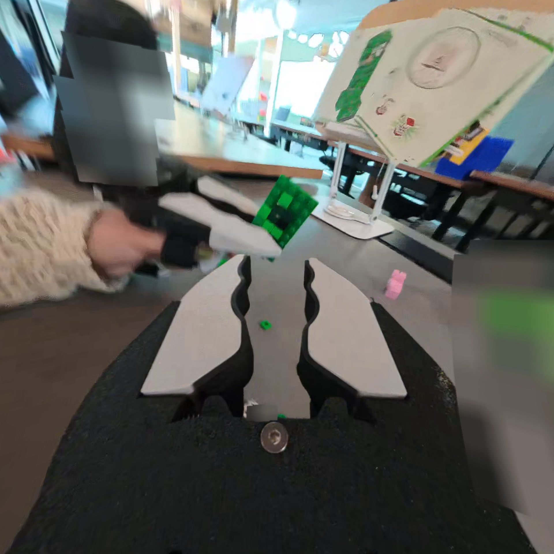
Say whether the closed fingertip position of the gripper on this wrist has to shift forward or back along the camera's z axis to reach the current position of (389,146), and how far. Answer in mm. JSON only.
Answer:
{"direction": "forward", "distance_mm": 217}

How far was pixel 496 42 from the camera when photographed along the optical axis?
305mm

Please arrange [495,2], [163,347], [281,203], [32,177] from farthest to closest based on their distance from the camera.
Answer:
[32,177] > [495,2] > [281,203] > [163,347]

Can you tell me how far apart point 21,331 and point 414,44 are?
23.59 inches

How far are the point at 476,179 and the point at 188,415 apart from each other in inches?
75.48

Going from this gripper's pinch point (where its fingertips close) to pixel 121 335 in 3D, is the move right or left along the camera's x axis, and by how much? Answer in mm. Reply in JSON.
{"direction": "left", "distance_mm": 129}

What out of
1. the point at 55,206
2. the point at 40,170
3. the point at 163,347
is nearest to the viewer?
the point at 163,347

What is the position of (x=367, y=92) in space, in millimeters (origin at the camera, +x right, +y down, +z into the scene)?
(174, -355, 448)

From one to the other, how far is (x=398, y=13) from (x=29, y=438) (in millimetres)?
729

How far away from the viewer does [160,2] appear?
174.55 inches

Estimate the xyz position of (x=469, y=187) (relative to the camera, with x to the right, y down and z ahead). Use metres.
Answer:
(1.138, -0.527, 1.371)

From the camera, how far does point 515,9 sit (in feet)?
0.986

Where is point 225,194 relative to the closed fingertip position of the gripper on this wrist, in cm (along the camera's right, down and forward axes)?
(-4.3, -6.0, 5.2)

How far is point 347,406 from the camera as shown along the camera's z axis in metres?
0.064

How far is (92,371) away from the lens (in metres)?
0.166

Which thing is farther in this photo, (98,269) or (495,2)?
(495,2)

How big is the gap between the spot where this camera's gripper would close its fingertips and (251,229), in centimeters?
4.1

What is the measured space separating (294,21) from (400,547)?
282.12 inches

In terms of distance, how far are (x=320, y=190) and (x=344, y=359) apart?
728mm

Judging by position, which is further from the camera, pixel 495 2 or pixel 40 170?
pixel 40 170

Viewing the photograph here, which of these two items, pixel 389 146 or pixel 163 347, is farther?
pixel 389 146

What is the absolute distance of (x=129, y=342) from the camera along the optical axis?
19.0 centimetres

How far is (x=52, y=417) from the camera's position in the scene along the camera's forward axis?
0.140 meters

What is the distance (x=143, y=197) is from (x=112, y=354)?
12.0cm

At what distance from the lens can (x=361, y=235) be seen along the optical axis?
0.471 meters

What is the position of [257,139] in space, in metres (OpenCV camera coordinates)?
(-0.095, -0.660, 1.113)

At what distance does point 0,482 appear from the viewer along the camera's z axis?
4.53 inches
